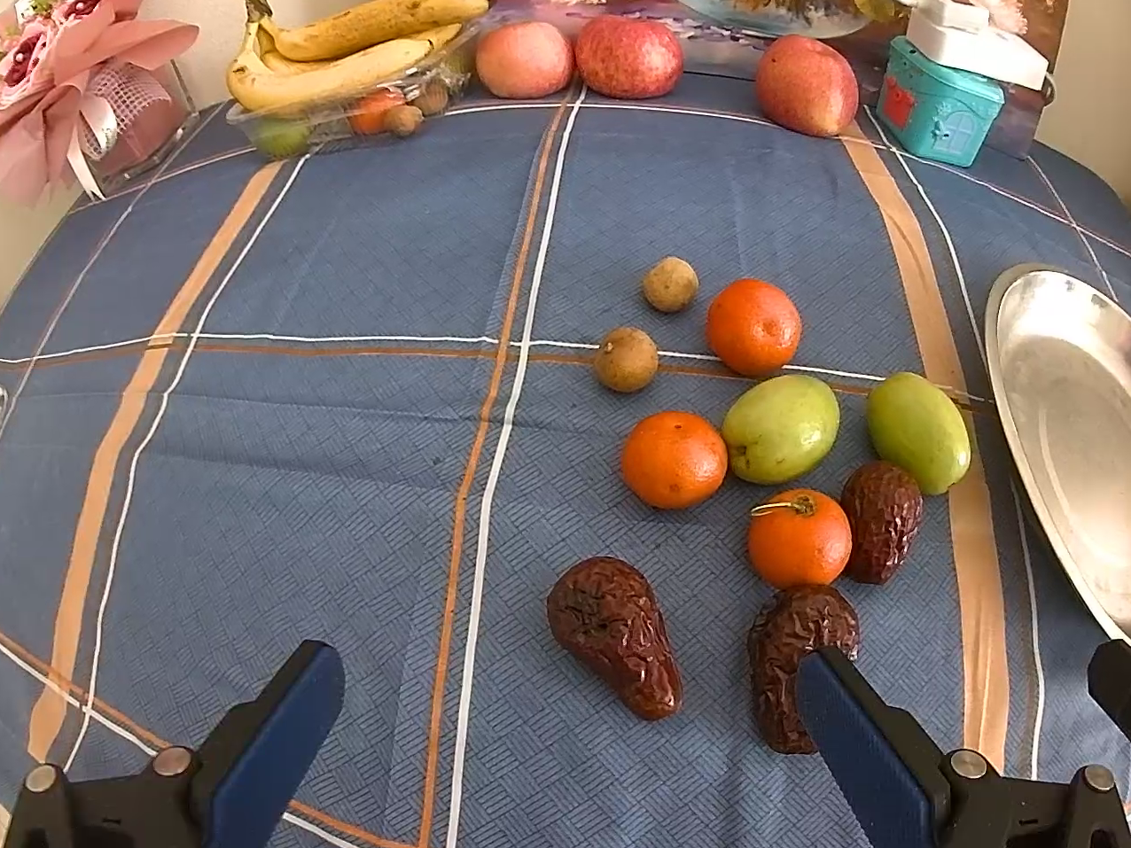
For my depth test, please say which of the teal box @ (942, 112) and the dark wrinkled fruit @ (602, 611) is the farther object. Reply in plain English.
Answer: Between the dark wrinkled fruit @ (602, 611) and the teal box @ (942, 112), the one that lies farther from the camera is the teal box.
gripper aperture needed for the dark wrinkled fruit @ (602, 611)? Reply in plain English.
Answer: The dark wrinkled fruit @ (602, 611) is roughly 2.8 cm across.
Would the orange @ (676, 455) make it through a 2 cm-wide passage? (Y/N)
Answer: N.
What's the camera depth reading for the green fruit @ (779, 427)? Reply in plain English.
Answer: The camera sees the green fruit @ (779, 427) at a depth of 17.4 cm.
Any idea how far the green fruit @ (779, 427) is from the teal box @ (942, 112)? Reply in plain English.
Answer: Straight-line distance, the green fruit @ (779, 427) to the teal box @ (942, 112): 32.1 cm.
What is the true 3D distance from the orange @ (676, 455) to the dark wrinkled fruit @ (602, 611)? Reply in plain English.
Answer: The estimated distance from the dark wrinkled fruit @ (602, 611) to the orange @ (676, 455) is 5.6 cm.
